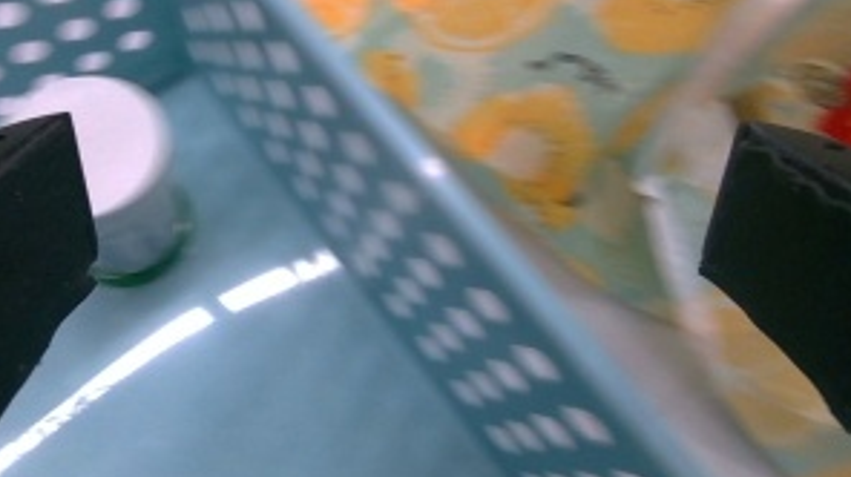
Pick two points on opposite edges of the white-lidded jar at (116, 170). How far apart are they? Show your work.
Actual span: about 5.9 cm
Opposite edges: (68, 78), (163, 259)
Apparent span = sqrt((163 - 68)^2 + (259 - 78)^2) = 204 px
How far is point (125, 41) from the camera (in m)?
0.199
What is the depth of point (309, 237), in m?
0.203
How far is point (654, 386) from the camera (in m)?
0.197
